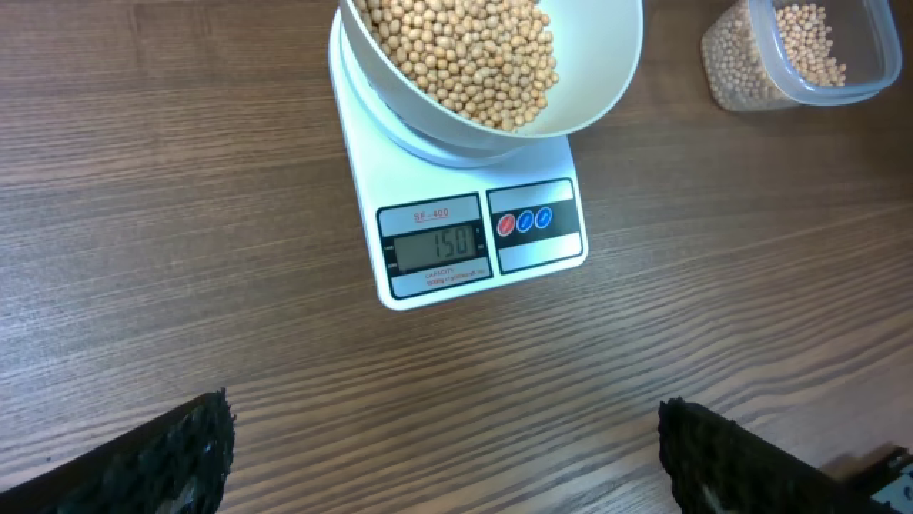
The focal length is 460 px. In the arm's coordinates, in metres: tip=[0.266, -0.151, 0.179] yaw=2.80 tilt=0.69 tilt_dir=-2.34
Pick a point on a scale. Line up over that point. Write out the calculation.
Scale: pixel (474, 212)
Going straight down, the gripper lands at: (348, 364)
Offset right in the image ≈ 0.072 m
Offset up in the image ≈ 0.094 m
Image right, in the arm's axes = (cos(yaw), sin(yaw)) = (cos(2.80), sin(2.80)) = (-0.942, 0.335)
Image up, in the arm's axes = (-sin(yaw), cos(yaw)) = (-0.335, -0.942)
Move = offset right × image right + offset up × image up = 0.072 × (-0.942, 0.335) + 0.094 × (-0.335, -0.942) = (-0.099, -0.064) m
New position = tip + move = (0.266, -0.151) + (-0.099, -0.064) = (0.167, -0.215) m
Distance to move = √((-0.099)² + (-0.064)²) = 0.118 m
Lined up already (within 0.02 m)? 0.118 ≥ 0.02, so no
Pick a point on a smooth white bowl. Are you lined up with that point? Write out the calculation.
Smooth white bowl: pixel (597, 26)
Going straight down, the gripper lands at: (348, 364)
Offset right in the image ≈ 0.127 m
Offset up in the image ≈ 0.201 m
Image right, in the arm's axes = (cos(yaw), sin(yaw)) = (cos(2.80), sin(2.80)) = (-0.942, 0.335)
Image up, in the arm's axes = (-sin(yaw), cos(yaw)) = (-0.335, -0.942)
Move = offset right × image right + offset up × image up = 0.127 × (-0.942, 0.335) + 0.201 × (-0.335, -0.942) = (-0.187, -0.147) m
New position = tip + move = (0.266, -0.151) + (-0.187, -0.147) = (0.079, -0.298) m
Distance to move = √((-0.187)² + (-0.147)²) = 0.238 m
Lined up (within 0.02 m)? 0.238 ≥ 0.02, so no
